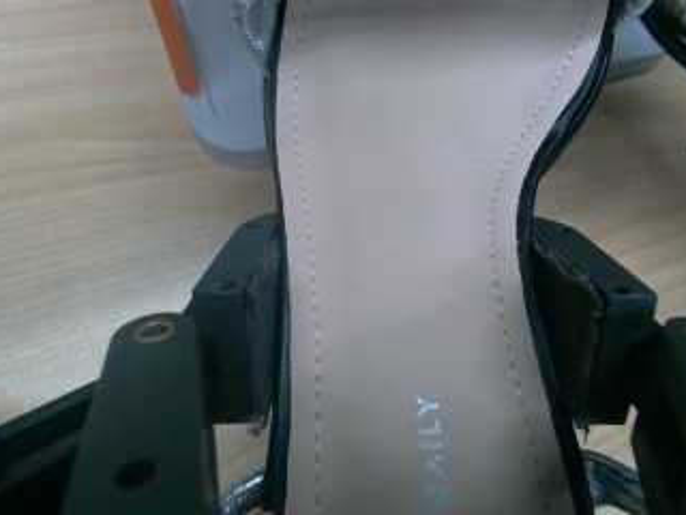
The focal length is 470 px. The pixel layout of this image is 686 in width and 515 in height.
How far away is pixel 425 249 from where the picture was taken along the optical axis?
91mm

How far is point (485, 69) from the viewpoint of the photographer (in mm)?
97

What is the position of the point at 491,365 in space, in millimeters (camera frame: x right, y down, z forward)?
(27, 20, 83)

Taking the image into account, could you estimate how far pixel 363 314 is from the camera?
89 millimetres

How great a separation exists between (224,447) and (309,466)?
0.083 metres

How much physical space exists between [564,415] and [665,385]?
0.73 inches

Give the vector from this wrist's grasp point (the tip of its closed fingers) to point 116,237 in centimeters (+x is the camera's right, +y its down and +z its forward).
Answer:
(-9.3, -0.3, 6.6)

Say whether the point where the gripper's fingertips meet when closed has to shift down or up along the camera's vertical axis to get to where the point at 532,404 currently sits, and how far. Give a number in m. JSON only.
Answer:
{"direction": "down", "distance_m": 0.030}

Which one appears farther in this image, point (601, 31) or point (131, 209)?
point (131, 209)

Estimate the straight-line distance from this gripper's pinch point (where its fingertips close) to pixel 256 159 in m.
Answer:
0.095

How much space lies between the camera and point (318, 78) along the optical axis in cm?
10.3

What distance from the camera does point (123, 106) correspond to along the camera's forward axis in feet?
0.628

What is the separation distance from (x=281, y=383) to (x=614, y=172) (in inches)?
7.49

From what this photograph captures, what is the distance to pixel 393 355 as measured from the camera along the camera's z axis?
0.085 metres

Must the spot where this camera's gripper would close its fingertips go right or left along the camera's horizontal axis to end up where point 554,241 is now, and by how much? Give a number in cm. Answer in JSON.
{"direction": "right", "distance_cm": 3.0}

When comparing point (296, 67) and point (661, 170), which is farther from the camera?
point (661, 170)

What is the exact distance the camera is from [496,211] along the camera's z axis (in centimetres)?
9.1

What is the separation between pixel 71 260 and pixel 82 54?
90mm

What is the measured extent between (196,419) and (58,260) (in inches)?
5.45

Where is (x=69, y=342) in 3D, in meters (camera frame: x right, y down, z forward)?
(-0.090, 0.028, 0.160)

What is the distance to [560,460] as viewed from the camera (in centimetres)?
7.4

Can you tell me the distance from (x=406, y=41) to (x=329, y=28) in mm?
18

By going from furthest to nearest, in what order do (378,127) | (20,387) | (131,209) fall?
(131,209) > (20,387) > (378,127)

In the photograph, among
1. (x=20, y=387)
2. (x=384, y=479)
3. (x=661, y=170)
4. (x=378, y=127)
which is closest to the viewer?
(x=384, y=479)

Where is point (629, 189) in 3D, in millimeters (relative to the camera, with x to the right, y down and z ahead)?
(130, -31, 202)

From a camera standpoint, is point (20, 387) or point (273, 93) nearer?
point (273, 93)

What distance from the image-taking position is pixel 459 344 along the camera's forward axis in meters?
0.085
